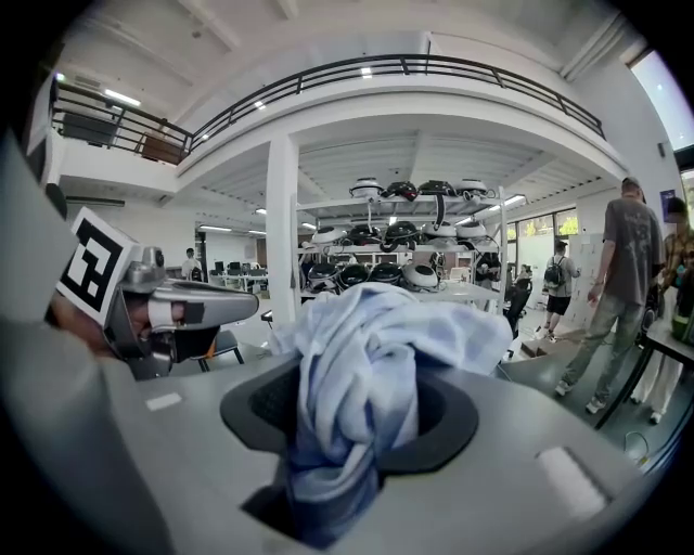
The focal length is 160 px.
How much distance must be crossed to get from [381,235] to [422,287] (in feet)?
2.089

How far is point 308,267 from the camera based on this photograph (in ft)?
5.442

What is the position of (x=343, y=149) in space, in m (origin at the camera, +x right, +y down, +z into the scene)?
(-0.093, -1.696, 1.919)

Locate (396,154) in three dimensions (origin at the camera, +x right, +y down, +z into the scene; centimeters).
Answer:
(66.2, -170.7, 200.2)

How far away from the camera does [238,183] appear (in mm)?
2583

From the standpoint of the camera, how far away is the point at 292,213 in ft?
4.806

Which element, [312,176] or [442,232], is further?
[312,176]

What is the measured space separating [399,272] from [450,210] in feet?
2.924

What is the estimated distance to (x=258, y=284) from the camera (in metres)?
5.589

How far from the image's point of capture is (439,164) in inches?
82.21

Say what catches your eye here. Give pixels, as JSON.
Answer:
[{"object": "cloth", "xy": [368, 346]}]

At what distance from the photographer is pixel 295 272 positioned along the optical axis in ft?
5.043

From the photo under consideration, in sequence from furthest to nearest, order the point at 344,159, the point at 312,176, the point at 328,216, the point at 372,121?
the point at 312,176 → the point at 344,159 → the point at 328,216 → the point at 372,121

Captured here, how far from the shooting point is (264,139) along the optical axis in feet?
4.373

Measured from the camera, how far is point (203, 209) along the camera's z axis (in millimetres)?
3496

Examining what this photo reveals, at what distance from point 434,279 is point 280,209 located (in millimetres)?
1518

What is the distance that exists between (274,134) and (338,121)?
2.253 ft

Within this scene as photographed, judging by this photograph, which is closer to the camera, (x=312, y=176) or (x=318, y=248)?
(x=318, y=248)
